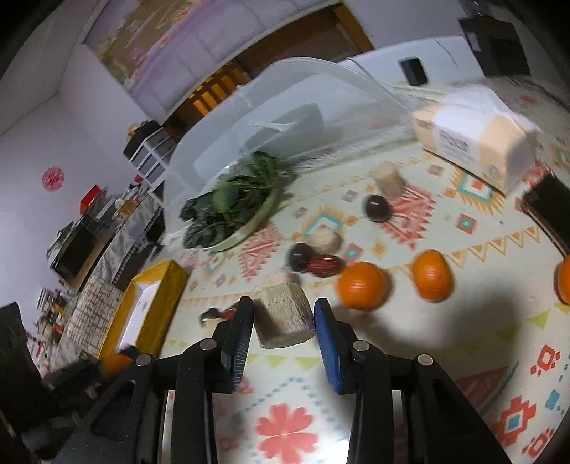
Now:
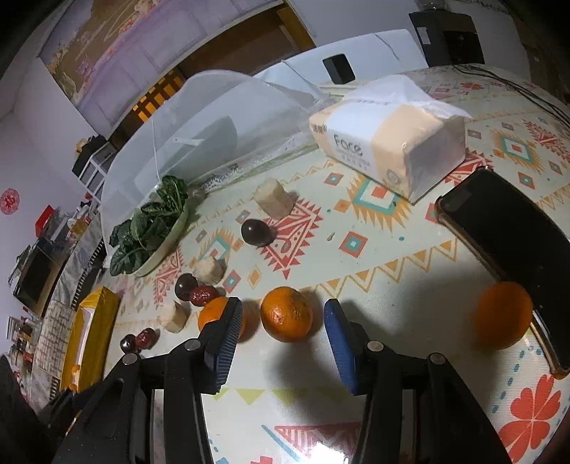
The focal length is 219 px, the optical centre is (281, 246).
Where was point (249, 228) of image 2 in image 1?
[374, 203]
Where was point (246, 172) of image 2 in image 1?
[343, 157]
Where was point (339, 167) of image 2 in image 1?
[438, 161]
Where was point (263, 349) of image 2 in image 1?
[400, 314]
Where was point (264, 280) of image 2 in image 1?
[390, 251]
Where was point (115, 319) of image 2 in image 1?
[182, 295]
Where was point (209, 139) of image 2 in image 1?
[302, 123]
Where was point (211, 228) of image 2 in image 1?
[312, 205]
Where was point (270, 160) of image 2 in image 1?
[367, 148]
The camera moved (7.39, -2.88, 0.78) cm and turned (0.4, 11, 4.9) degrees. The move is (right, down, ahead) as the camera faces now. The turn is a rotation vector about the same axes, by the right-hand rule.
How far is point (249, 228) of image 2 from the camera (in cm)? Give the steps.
Match in image 1: (374, 203)
Lens distortion: too large to triangulate
Depth ≈ 19.4 cm
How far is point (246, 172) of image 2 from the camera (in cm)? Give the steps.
Match in image 1: (343, 157)
Lens distortion: too large to triangulate
Depth ≈ 31.1 cm
